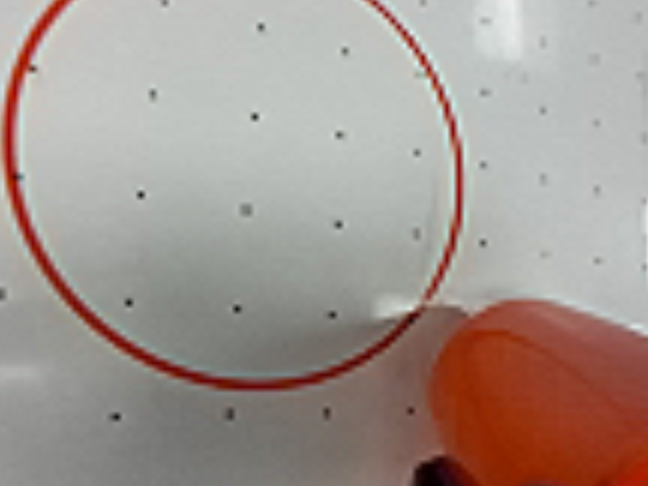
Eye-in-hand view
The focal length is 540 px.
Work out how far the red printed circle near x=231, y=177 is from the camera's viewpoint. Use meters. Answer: approx. 0.144 meters
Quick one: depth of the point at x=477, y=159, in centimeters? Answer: approx. 17.4 centimeters
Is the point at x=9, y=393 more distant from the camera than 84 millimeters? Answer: yes
